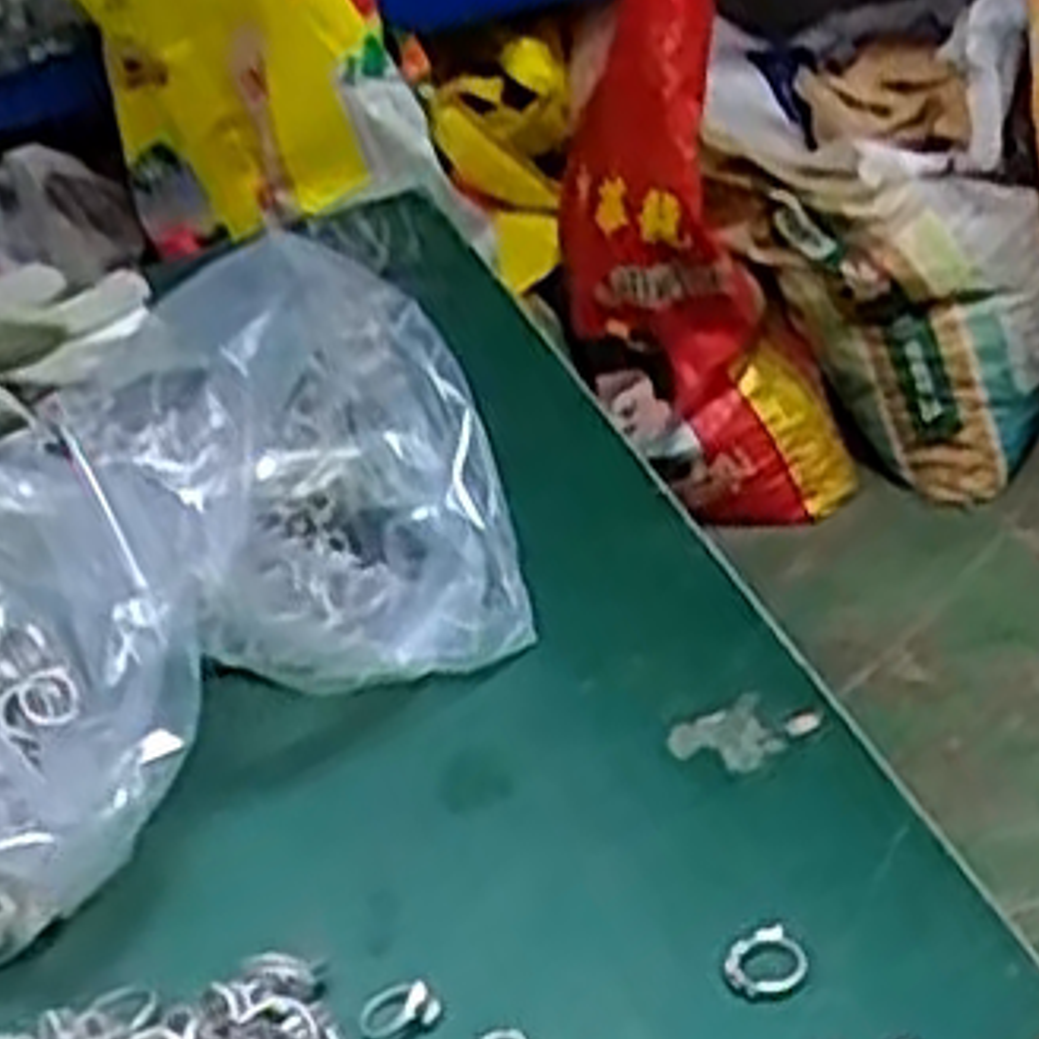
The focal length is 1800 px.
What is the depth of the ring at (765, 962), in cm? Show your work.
Edges: (721, 964), (809, 964)
Actual span ≈ 2.4 cm
Span in pixels = 809 - 721 = 88 px
Depth = focal length × actual span / span in pixels = 1800 × 2.4 / 88 = 49.1 cm
